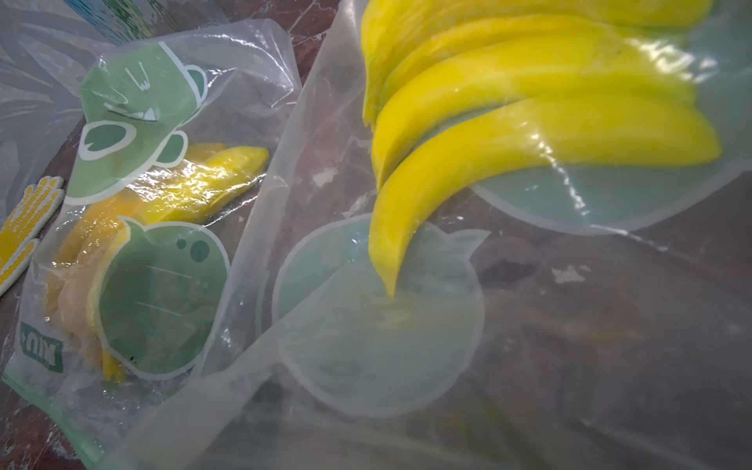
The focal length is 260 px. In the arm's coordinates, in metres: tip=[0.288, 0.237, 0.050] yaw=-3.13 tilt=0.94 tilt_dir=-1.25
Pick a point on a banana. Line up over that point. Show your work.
Banana: at (562, 62)
Going straight down, the gripper lands at: (401, 381)
Offset right in the image ~ 0.088 m
Offset up in the image ~ 0.119 m
Image right, in the arm's axes = (cos(yaw), sin(yaw)) = (cos(-3.13), sin(-3.13)) = (-1.000, -0.012)
Image up, in the arm's axes = (-sin(yaw), cos(yaw)) = (0.012, -1.000)
Move = offset right * image right + offset up * image up = 0.088 * (-1.000, -0.012) + 0.119 * (0.012, -1.000) = (-0.087, -0.120) m
New position = tip + move = (0.288, 0.237) + (-0.087, -0.120) = (0.201, 0.117) m
Distance to move = sqrt((-0.087)**2 + (-0.120)**2) = 0.148 m
Lined up already (within 0.02 m)? 0.148 >= 0.02, so no
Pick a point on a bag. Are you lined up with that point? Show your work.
Bag: at (189, 98)
Going straight down, the gripper lands at: (401, 381)
Offset right in the image ~ -0.158 m
Offset up in the image ~ 0.191 m
Image right, in the arm's axes = (cos(yaw), sin(yaw)) = (cos(-3.13), sin(-3.13)) = (-1.000, -0.012)
Image up, in the arm's axes = (-sin(yaw), cos(yaw)) = (0.012, -1.000)
Move = offset right * image right + offset up * image up = -0.158 * (-1.000, -0.012) + 0.191 * (0.012, -1.000) = (0.160, -0.189) m
New position = tip + move = (0.288, 0.237) + (0.160, -0.189) = (0.448, 0.048) m
Distance to move = sqrt(0.160**2 + (-0.189)**2) = 0.248 m
Lined up (within 0.02 m)? 0.248 >= 0.02, so no
